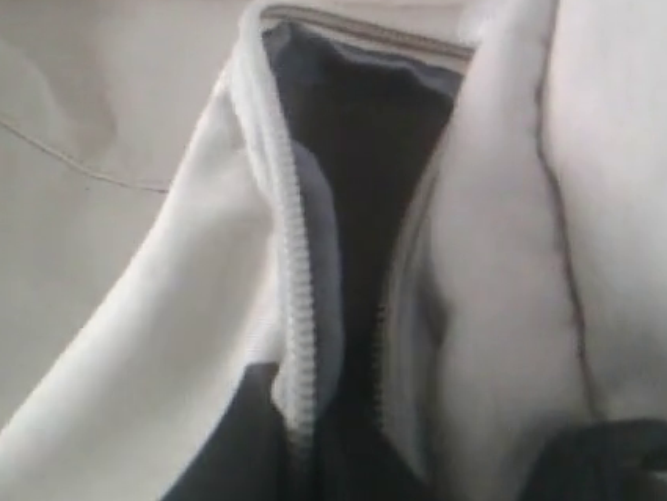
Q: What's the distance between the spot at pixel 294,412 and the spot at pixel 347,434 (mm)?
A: 7 millimetres
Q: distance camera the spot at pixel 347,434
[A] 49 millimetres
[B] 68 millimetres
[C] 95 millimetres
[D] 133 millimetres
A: C
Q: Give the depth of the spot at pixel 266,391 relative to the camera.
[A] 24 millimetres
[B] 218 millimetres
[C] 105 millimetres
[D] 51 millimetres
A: C
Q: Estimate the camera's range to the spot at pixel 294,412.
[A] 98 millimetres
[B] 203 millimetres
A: A
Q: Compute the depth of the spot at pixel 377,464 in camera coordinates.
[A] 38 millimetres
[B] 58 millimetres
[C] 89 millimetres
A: C
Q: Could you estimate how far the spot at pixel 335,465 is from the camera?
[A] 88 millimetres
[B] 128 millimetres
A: A
